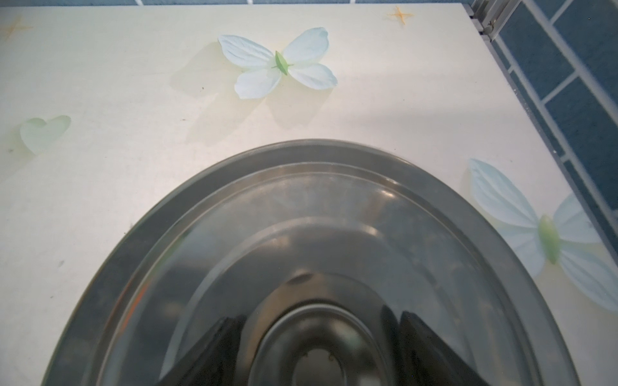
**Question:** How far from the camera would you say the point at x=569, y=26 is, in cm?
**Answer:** 20.9 cm.

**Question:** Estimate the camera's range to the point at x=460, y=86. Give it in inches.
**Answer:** 7.9 in.

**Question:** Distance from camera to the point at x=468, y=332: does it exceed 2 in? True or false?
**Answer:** True.

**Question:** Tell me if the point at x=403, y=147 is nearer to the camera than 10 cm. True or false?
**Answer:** False.

